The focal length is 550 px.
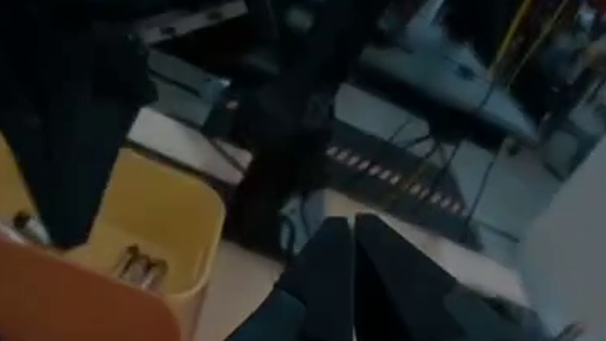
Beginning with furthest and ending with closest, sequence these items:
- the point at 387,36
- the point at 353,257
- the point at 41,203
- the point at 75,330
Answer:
the point at 387,36
the point at 75,330
the point at 41,203
the point at 353,257

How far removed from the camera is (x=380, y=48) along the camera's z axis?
36.79 inches

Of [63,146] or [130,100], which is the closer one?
[63,146]

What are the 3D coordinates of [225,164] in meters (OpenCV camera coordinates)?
(-0.095, -0.008, 0.666)

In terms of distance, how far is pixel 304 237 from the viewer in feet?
1.949

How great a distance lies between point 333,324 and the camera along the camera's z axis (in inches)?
2.59

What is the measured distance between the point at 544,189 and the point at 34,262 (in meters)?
4.079

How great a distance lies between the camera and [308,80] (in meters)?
0.481

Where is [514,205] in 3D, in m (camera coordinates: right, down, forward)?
(1.301, 0.211, 3.469)

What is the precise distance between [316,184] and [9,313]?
0.303m

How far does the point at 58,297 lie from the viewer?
35.7cm

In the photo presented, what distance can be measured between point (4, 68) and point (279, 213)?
0.388 meters

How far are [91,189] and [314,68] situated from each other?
0.297 m

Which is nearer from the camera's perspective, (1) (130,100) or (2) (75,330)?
(1) (130,100)

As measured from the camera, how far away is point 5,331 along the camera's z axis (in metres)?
0.367

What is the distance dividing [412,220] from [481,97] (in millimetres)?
298

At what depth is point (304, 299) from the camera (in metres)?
0.072

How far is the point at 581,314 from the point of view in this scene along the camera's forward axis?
1.325ft

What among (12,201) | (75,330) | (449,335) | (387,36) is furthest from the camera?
(387,36)

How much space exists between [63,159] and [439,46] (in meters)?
1.024

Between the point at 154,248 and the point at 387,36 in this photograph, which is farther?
the point at 387,36

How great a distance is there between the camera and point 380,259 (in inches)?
3.36

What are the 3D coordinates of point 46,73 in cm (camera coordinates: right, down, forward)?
(-9.6, -3.6, 20.0)
